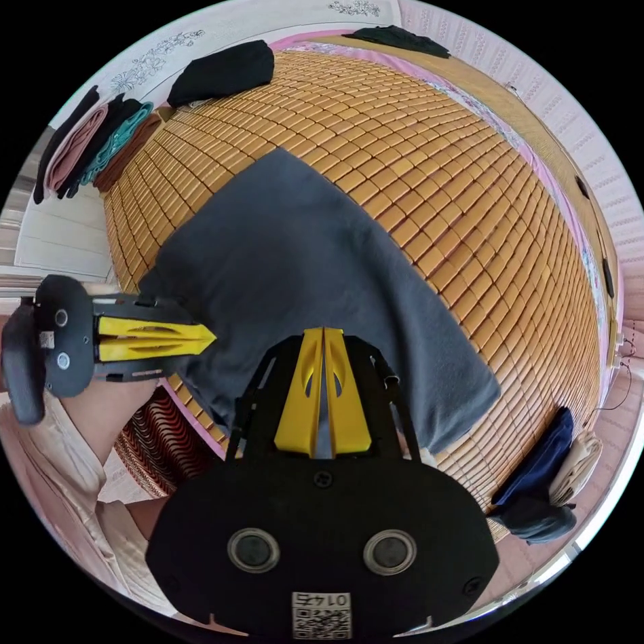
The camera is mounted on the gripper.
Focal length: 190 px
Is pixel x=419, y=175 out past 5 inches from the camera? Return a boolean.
True
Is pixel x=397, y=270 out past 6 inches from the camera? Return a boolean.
True
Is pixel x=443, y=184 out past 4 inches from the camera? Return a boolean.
True
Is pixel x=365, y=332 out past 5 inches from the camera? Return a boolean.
True
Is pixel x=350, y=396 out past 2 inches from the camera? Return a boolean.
True
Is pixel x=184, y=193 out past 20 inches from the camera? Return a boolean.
False
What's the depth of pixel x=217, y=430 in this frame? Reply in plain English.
That's 9.8 inches.
